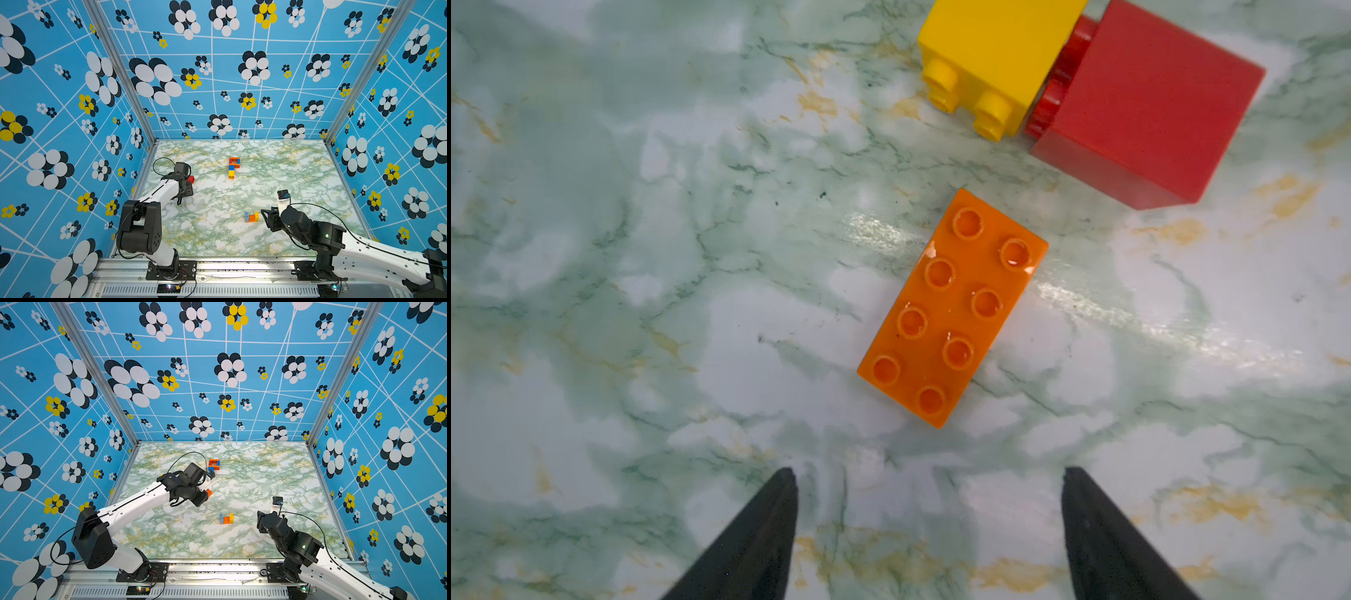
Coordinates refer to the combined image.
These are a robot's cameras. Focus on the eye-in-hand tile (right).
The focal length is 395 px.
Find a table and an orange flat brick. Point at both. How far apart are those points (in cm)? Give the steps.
Table: at (582, 240), depth: about 14.3 cm
Orange flat brick: at (951, 306), depth: about 12.3 cm
Difference in the image plane: about 13.4 cm
Depth difference = 14.3 - 12.3 = 2.0 cm
Total distance = sqrt(difference in the image plane^2 + depth difference^2) = sqrt(13.4^2 + 2.0^2) = 13.5 cm
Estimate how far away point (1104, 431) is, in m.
0.130
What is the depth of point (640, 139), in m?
0.139
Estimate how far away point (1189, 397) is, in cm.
12.7
